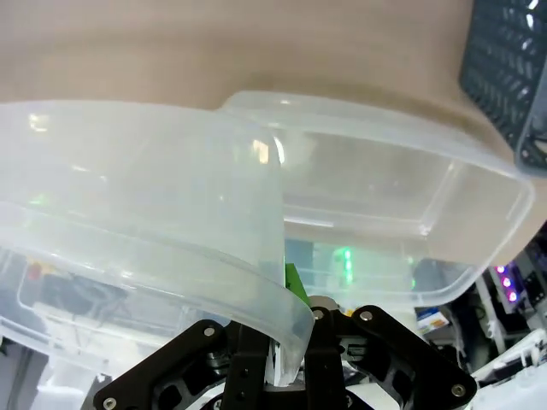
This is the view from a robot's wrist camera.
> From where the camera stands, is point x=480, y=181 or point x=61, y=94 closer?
point x=61, y=94
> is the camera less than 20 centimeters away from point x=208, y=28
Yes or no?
no
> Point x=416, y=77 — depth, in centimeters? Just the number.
26.1
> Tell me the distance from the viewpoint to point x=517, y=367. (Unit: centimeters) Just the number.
104.1
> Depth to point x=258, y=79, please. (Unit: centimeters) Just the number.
27.3
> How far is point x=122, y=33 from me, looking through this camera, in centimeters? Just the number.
23.7
